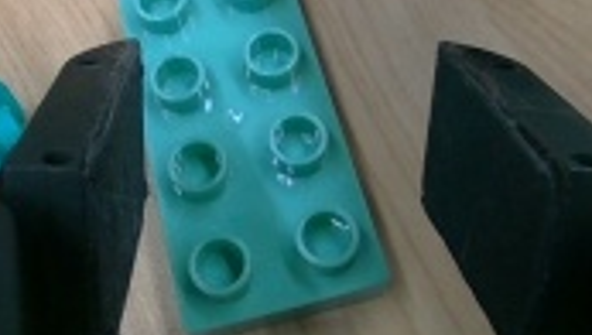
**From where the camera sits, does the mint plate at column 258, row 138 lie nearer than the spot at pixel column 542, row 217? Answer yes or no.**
no

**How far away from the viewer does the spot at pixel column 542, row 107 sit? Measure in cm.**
approximately 8.7 cm

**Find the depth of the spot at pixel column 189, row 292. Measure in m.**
approximately 0.113 m

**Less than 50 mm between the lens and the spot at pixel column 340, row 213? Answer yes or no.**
no

